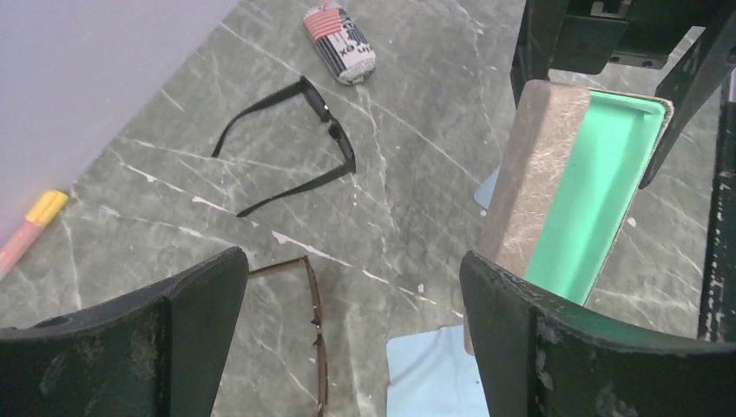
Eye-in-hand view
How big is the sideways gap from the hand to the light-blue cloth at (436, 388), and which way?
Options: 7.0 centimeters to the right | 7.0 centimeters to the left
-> 7.0 centimeters to the right
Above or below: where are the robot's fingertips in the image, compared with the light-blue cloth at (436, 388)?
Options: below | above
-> above
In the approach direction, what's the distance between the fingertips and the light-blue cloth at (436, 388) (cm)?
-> 1.0 centimeters
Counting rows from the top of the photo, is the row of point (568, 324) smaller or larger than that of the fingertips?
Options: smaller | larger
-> larger
